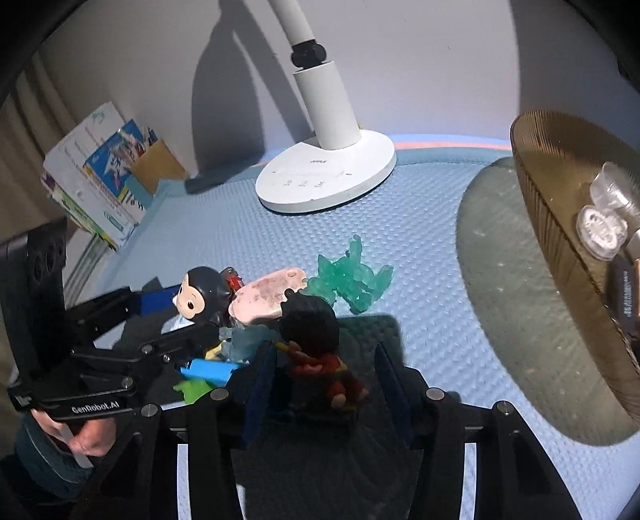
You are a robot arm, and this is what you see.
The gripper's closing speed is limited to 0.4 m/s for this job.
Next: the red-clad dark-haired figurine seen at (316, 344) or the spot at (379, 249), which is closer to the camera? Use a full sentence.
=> Of the red-clad dark-haired figurine seen at (316, 344) and the spot at (379, 249), the lower depth value goes to the red-clad dark-haired figurine seen at (316, 344).
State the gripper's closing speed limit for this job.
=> The closing speed limit is 0.4 m/s.
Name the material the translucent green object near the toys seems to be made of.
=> Soft plastic or rubber
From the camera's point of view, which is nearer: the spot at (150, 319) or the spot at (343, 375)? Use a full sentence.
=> Measured from the camera, the closer of the spot at (150, 319) and the spot at (343, 375) is the spot at (343, 375).
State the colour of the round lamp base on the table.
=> White
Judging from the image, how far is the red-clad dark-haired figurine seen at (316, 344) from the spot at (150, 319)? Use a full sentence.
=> The vector from the red-clad dark-haired figurine seen at (316, 344) to the spot at (150, 319) has a length of 20.5 centimetres.
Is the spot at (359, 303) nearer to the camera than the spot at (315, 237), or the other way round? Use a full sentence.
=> Comparing the spot at (315, 237) with the spot at (359, 303), the nearer to the camera is the spot at (359, 303).
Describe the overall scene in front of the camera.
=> A table with a light blue textured cover holds a cluster of small toys and figurines, with a lamp stand behind them. Books or papers stand on the left, and a basket-like tray with small items sits on the right. Black gripper jaws reach in from the bottom, and another black gripper device and a hand are visible at the left.
